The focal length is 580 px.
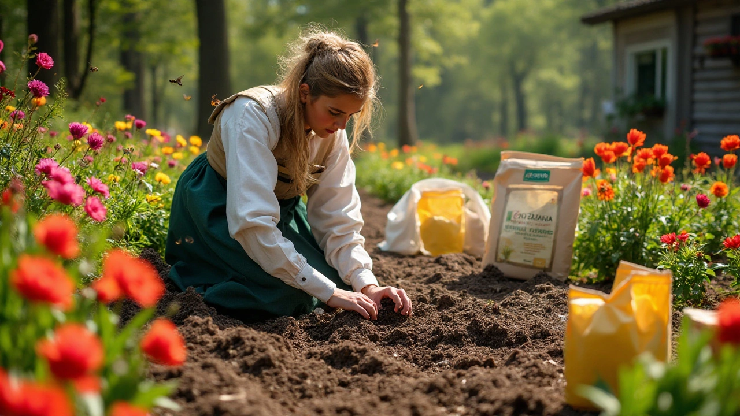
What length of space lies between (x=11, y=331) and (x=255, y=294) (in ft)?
3.96

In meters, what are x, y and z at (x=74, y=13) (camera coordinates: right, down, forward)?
(-3.69, -2.44, 7.21)

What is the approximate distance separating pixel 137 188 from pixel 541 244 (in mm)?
2223

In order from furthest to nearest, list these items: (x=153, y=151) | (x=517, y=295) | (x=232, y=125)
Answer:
(x=153, y=151), (x=517, y=295), (x=232, y=125)

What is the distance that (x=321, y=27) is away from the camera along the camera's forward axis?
2.60 metres

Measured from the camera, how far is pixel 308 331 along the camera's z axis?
230cm

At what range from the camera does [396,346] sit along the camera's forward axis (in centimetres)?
220

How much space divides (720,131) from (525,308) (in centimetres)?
766

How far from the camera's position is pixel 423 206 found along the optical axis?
4.08 m

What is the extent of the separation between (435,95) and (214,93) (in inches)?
1393

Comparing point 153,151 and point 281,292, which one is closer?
point 281,292

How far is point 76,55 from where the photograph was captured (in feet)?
24.1

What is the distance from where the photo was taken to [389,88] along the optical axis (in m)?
39.2

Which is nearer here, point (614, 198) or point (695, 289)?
point (695, 289)

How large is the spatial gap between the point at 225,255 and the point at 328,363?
27.5 inches

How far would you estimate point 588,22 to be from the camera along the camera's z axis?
1052 cm

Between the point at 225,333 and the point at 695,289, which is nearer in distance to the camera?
the point at 225,333

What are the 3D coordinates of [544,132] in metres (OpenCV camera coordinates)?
(4.60, -1.98, 15.17)

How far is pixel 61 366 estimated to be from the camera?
0.85 m

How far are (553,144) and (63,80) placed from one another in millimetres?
11437

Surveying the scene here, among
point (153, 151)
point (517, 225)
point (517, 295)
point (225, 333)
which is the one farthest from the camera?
point (153, 151)

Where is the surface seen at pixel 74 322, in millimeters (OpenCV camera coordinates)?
(-566, 220, 1106)

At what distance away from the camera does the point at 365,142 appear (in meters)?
16.9
